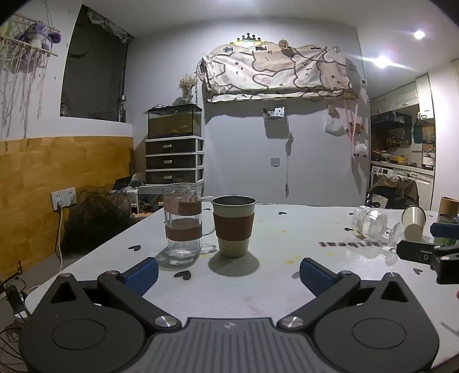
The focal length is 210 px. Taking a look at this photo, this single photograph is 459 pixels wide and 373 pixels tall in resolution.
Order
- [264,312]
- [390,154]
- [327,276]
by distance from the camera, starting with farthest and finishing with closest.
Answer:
[390,154], [264,312], [327,276]

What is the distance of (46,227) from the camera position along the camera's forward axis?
0.720 meters

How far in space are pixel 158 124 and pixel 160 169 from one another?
0.293 metres

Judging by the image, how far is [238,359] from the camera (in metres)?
0.046

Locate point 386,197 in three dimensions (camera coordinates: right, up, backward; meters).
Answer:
(1.088, 0.080, -1.184)

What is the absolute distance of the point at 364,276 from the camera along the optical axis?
30.4cm

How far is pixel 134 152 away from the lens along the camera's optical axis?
144.7cm

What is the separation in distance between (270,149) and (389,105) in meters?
2.418

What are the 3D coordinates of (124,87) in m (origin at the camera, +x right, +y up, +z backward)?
(-0.814, 0.955, -1.329)

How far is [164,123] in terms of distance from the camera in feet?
3.898

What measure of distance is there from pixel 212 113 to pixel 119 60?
0.914m

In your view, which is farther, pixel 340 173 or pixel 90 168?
pixel 340 173

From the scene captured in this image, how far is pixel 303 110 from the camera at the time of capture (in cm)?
119.3

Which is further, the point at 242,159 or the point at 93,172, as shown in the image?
the point at 242,159

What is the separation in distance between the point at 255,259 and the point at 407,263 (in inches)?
12.84

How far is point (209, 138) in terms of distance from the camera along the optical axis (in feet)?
4.420

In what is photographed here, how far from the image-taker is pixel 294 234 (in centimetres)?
50.2
